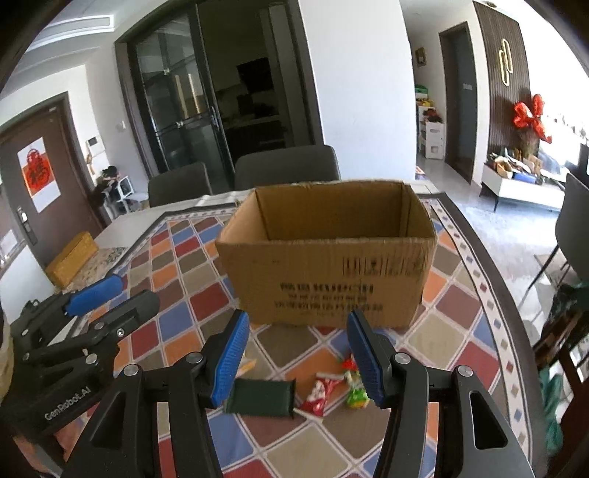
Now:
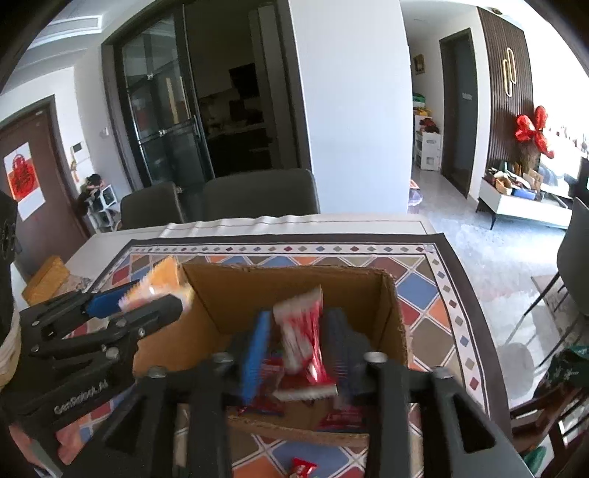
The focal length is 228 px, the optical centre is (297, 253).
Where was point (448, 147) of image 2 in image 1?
[451, 137]
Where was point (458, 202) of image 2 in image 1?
[463, 188]
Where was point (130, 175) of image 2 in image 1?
[148, 165]
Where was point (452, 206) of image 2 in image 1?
[457, 192]
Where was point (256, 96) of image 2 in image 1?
[267, 90]
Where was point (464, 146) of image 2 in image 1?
[466, 134]
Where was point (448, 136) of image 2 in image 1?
[451, 125]
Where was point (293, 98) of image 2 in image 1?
[307, 90]
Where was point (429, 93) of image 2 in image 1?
[431, 84]
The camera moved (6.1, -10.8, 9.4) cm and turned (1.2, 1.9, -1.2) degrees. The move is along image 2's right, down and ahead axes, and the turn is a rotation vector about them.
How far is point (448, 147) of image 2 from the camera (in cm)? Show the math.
Match in image 1: (451, 137)
Lens distortion: too large to triangulate
Estimated depth ≈ 244.8 cm
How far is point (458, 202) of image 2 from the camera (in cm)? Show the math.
Match in image 1: (463, 188)
Lens distortion: too large to triangulate
Estimated depth ≈ 204.5 cm
